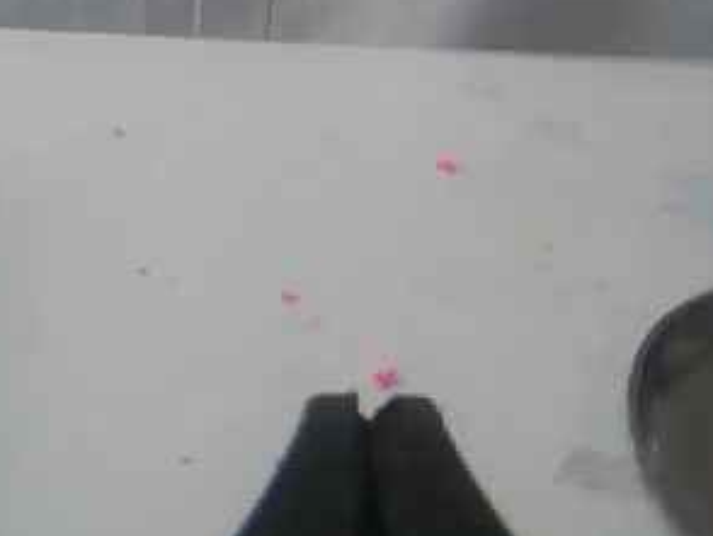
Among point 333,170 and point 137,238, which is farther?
point 333,170

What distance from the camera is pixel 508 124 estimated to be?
27.38 inches

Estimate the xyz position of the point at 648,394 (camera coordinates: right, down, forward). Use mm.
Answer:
(112, 48, 464)

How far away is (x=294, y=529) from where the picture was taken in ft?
0.298

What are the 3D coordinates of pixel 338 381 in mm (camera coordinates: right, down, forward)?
(-7, 43, 458)

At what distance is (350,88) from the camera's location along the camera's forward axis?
2.340ft

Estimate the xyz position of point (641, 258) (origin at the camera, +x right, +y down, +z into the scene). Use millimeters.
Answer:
(136, -5, 573)

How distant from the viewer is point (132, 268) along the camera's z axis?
507 millimetres

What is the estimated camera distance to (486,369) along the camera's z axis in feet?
1.565

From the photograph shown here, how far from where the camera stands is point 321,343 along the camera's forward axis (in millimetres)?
477

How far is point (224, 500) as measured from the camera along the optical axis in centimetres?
39.7

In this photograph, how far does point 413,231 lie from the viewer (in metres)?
0.566

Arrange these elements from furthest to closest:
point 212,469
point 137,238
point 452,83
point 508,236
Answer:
point 452,83
point 508,236
point 137,238
point 212,469

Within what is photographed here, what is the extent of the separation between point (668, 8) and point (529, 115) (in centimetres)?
19.0

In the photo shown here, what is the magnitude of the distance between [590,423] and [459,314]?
0.079m

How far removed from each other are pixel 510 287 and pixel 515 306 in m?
0.018

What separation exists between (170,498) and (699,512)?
178mm

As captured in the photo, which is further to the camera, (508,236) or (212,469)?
(508,236)

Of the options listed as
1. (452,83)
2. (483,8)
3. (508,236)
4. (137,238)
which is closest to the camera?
(137,238)

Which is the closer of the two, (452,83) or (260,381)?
(260,381)

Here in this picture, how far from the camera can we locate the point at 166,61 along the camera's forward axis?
2.339ft

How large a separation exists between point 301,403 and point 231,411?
2.6cm

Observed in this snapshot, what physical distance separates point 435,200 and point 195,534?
0.259m
